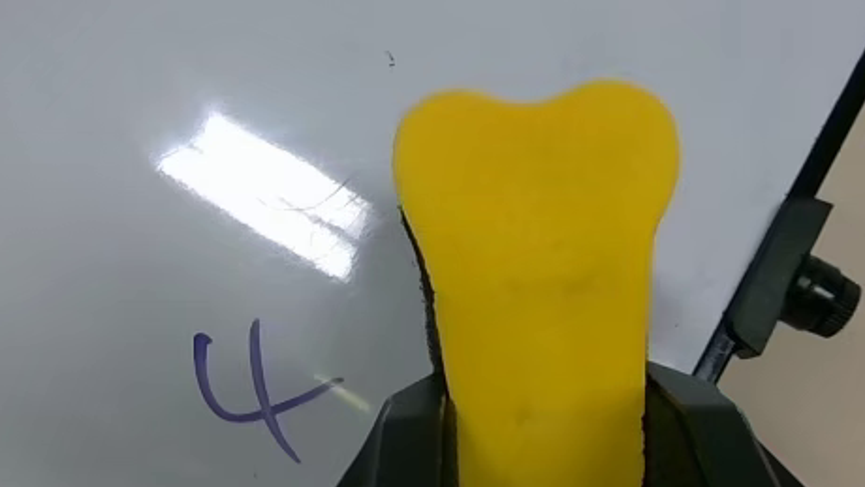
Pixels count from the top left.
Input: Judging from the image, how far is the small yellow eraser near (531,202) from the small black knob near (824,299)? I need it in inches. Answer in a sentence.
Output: The distance of the small yellow eraser near (531,202) from the small black knob near (824,299) is about 3 inches.
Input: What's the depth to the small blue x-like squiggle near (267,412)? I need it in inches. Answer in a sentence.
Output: From the lens, the small blue x-like squiggle near (267,412) is about 5 inches away.
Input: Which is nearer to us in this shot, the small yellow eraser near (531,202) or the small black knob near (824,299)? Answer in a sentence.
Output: The small yellow eraser near (531,202) and the small black knob near (824,299) differ in depth, and the closer of them is the small yellow eraser.
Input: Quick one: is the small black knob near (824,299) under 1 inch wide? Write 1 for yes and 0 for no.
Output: 1
